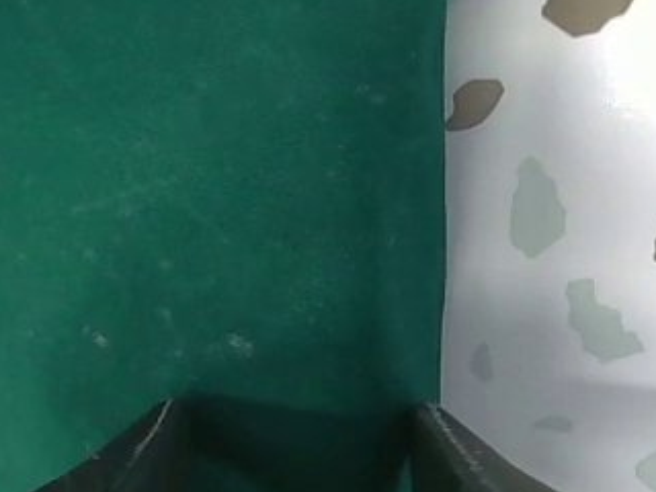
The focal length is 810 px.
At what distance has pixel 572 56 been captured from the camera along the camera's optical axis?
0.532ft

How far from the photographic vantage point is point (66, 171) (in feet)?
0.56

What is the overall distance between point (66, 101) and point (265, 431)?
8.2cm

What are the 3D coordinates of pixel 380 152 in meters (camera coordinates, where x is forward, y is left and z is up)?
(0.156, -0.010, 0.017)

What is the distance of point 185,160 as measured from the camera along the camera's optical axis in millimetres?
162

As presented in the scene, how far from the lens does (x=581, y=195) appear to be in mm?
164

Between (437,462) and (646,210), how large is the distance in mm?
72

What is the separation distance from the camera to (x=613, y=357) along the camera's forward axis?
0.16m

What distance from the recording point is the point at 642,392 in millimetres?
162

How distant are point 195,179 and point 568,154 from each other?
0.07m

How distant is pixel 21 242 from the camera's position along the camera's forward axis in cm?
17.6

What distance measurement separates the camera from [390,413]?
15.4 centimetres

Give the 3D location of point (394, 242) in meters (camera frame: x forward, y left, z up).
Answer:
(0.157, -0.013, 0.000)

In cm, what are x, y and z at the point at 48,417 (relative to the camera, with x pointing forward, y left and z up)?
(17.3, 6.2, -3.8)

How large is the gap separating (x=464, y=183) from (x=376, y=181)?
28mm

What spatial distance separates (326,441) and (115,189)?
0.220ft

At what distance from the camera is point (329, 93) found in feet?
0.51

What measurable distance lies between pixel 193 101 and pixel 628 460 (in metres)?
0.12
